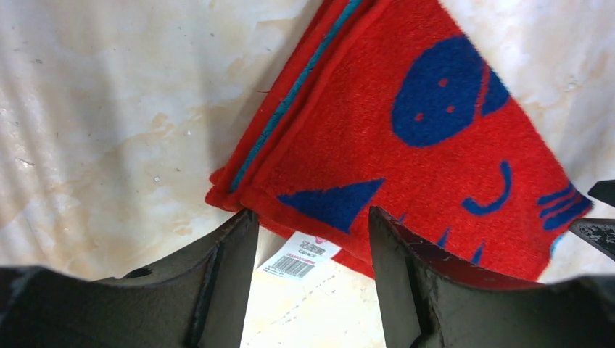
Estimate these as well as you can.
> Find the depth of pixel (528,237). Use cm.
23.1 cm
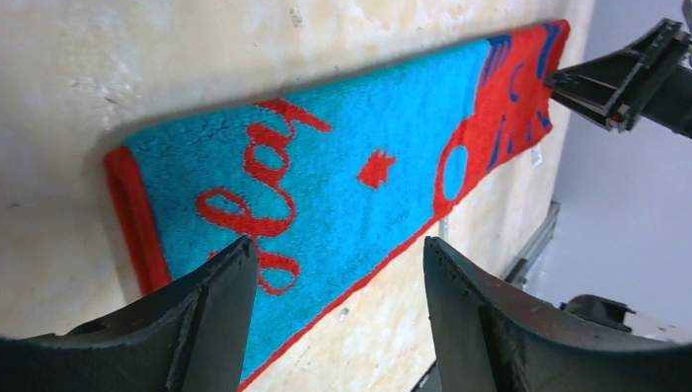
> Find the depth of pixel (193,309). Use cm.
8.5 cm
